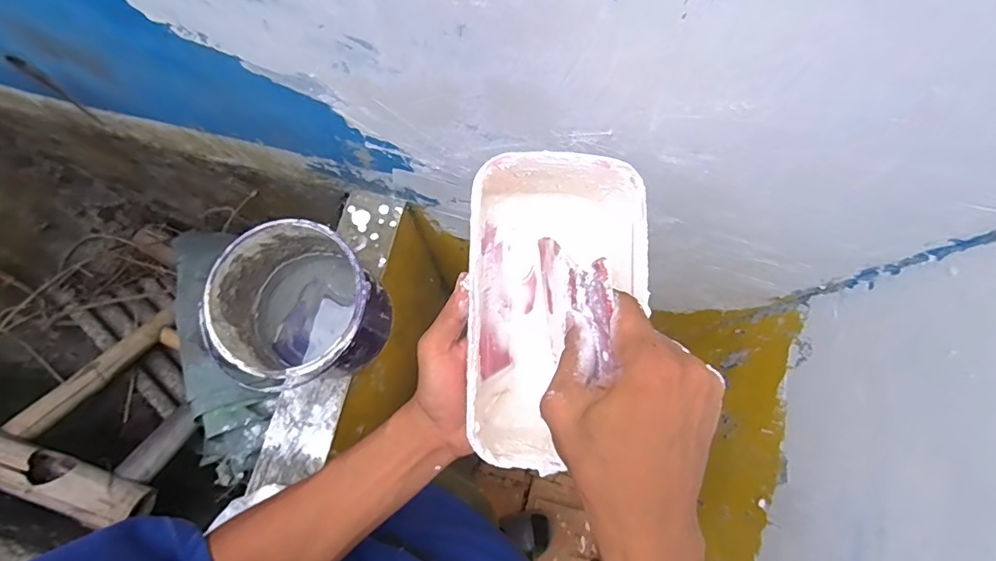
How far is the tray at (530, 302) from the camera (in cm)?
33.4
